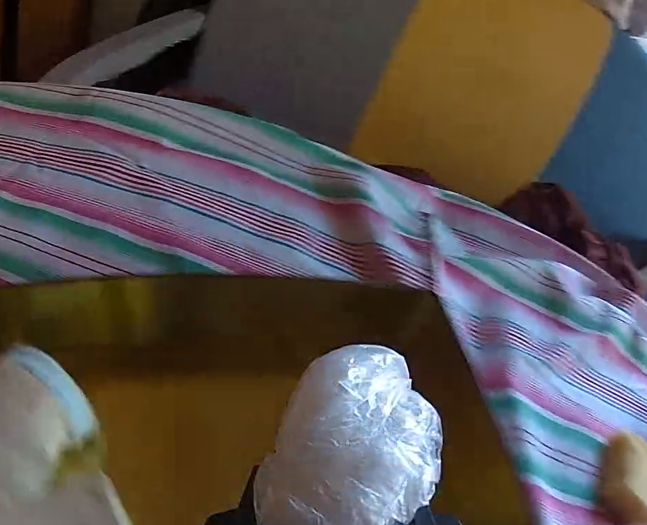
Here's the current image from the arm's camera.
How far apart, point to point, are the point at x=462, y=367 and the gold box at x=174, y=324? roughly 147 millimeters
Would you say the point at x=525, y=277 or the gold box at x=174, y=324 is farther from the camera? the point at x=525, y=277
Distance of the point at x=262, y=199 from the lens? roughly 325 millimeters
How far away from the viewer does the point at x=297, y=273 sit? roughly 281 millimeters
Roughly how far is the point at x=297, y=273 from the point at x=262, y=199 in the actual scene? roughly 78 millimeters
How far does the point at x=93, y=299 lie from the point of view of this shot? roughly 177 millimeters
